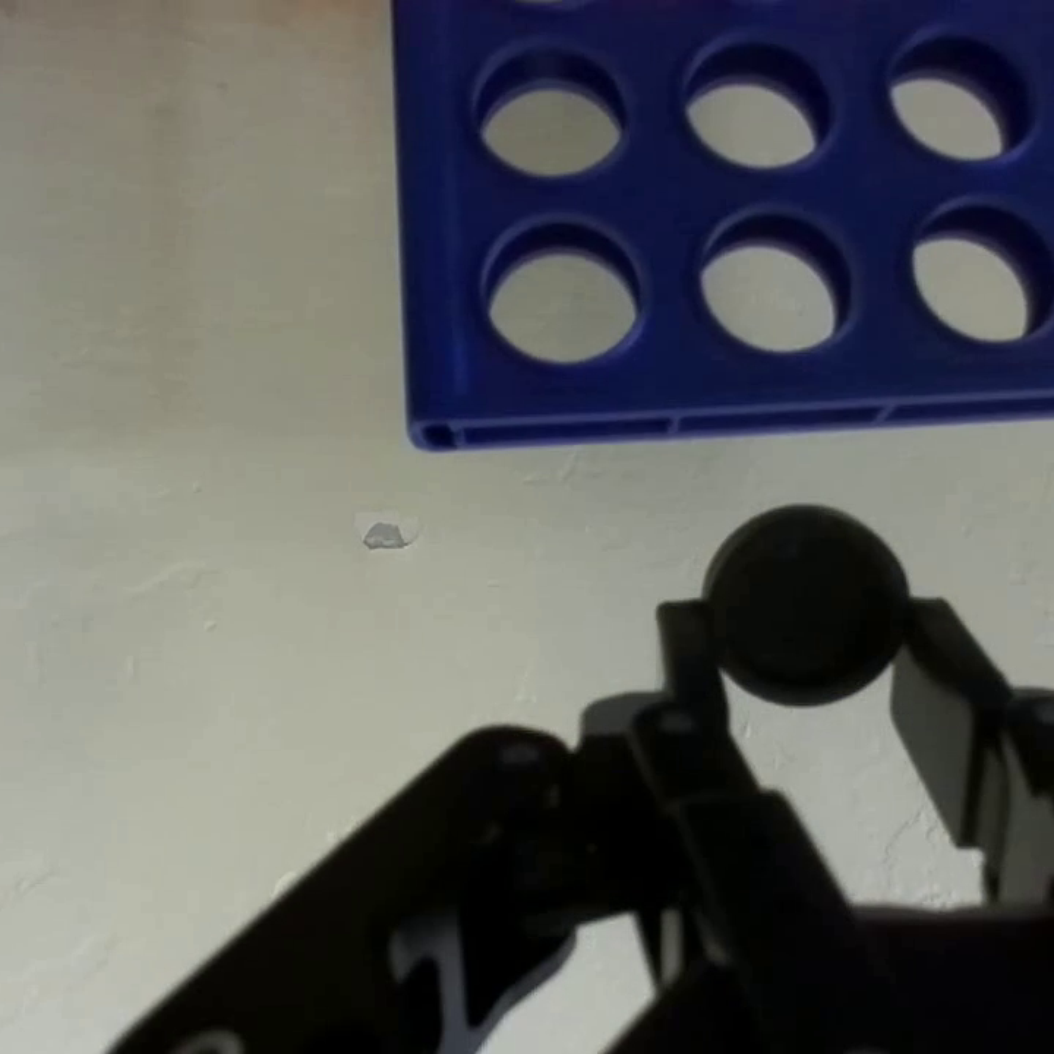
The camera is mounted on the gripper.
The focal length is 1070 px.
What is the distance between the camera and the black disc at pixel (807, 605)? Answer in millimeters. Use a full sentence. The estimated depth of the black disc at pixel (807, 605) from the camera is 156mm.
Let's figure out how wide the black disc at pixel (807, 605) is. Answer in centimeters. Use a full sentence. The black disc at pixel (807, 605) is roughly 3.0cm across.
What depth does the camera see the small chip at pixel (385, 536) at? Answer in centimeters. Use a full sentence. Measured from the camera, the small chip at pixel (385, 536) is 34.8cm away.
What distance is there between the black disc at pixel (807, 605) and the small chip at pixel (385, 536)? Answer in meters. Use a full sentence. Between the black disc at pixel (807, 605) and the small chip at pixel (385, 536), the distance is 0.217m.
